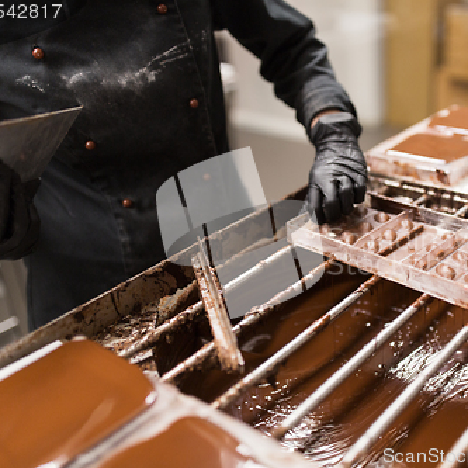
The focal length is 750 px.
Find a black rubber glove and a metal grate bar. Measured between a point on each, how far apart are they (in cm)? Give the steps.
Black rubber glove: at (336, 167), depth ~ 86.1 cm
Metal grate bar: at (420, 380), depth ~ 61.1 cm
Offset across the image ~ 20.4 cm
Depth offset = 86.1 - 61.1 = 25.0 cm
Total distance = sqrt(offset across the image**2 + depth offset**2) = sqrt(20.4**2 + 25.0**2) = 32.3 cm
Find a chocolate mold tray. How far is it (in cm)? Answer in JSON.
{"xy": [430, 255], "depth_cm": 74.6}
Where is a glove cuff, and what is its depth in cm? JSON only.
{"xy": [335, 128], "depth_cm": 93.7}
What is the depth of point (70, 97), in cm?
82.7
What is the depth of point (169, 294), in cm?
74.8
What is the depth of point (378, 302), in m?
0.822
